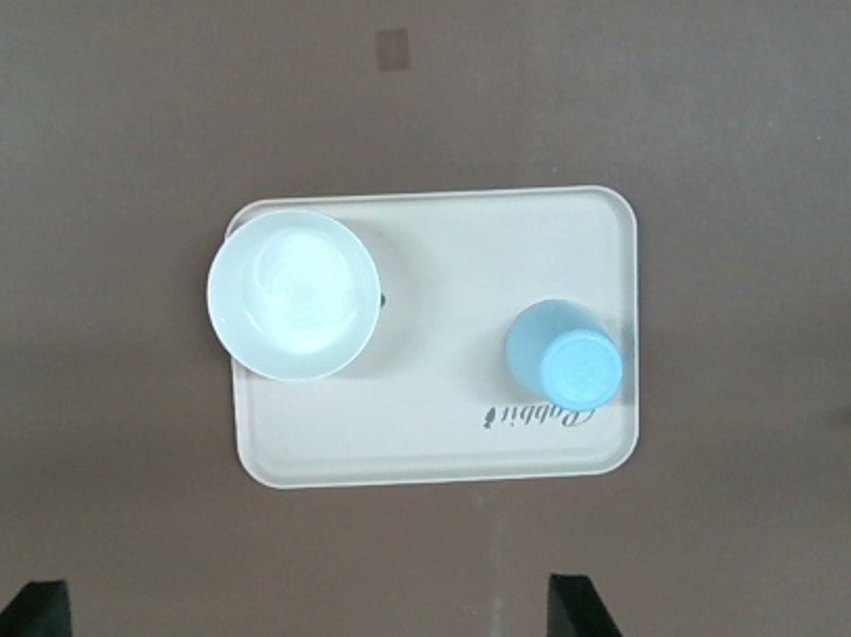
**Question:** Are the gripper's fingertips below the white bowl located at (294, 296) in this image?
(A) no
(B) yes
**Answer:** B

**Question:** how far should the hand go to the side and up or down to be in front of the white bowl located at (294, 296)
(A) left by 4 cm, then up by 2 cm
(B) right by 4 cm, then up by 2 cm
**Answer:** A

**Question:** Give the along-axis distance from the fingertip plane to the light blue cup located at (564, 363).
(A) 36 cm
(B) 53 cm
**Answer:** A

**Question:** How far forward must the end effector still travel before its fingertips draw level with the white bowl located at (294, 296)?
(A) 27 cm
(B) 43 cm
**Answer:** B

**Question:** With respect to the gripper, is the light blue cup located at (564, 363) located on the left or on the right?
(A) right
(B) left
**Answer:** A

